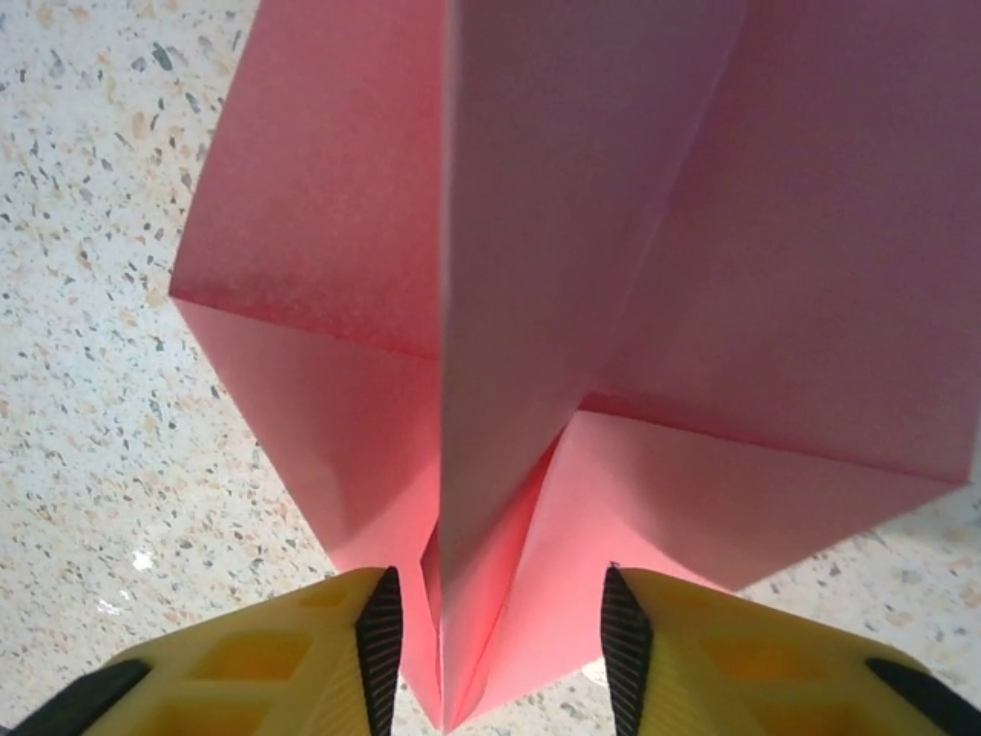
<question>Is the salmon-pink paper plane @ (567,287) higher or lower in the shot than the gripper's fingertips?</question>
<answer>higher</answer>
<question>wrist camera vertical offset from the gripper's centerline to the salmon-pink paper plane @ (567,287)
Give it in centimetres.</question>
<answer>up: 5.1</answer>
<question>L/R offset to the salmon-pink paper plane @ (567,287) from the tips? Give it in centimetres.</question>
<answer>right: 0.7</answer>
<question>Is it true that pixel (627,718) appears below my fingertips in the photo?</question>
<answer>yes</answer>
